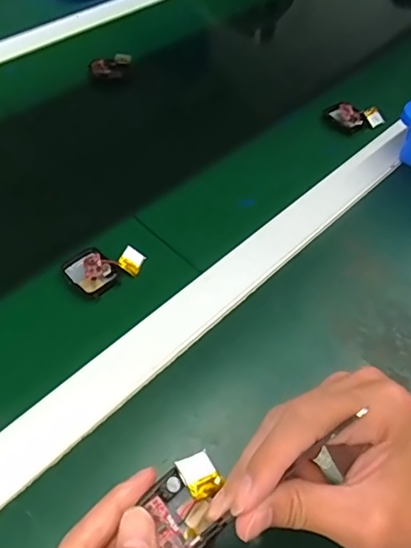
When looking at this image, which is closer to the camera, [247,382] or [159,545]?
[159,545]

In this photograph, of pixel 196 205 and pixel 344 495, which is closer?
pixel 344 495

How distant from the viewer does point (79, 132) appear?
102.4 cm

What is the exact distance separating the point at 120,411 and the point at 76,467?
4.5 cm

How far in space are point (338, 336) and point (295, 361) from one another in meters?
0.044

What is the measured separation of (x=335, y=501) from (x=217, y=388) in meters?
0.139

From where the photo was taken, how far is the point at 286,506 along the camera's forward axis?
241 mm

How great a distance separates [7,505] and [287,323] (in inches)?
9.08

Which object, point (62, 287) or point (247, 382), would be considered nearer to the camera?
point (247, 382)

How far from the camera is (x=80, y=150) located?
1051 millimetres

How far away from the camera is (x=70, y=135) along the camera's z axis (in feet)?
3.346

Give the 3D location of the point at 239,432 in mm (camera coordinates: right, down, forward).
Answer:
(23, 108, 353)

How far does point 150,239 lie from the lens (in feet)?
1.489

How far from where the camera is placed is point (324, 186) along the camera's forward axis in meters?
0.511

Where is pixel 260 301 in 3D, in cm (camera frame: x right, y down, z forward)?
(4.5, 2.2, 41.3)

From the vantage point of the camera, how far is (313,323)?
0.410 m

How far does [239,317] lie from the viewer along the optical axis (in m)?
0.406

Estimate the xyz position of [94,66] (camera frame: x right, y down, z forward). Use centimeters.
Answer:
(-13.4, -25.2, 59.9)

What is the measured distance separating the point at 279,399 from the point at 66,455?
15.1 centimetres

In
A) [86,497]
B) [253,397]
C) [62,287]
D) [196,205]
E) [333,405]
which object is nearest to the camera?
[333,405]

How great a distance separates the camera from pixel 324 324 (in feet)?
1.344

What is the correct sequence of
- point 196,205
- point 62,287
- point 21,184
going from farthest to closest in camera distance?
point 21,184 → point 196,205 → point 62,287

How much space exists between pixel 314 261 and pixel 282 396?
12.9 cm
